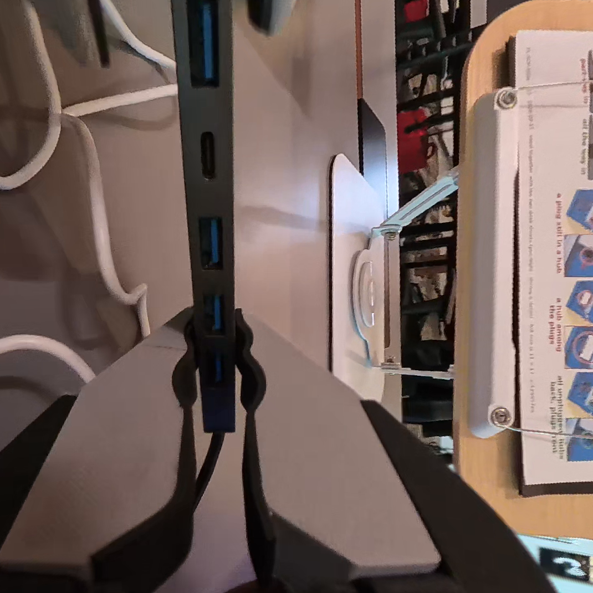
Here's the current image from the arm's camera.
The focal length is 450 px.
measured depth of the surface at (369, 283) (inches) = 18
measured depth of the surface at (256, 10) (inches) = 3
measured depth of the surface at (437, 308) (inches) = 73
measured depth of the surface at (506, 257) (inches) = 12
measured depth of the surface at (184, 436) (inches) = 3
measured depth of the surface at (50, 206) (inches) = 5
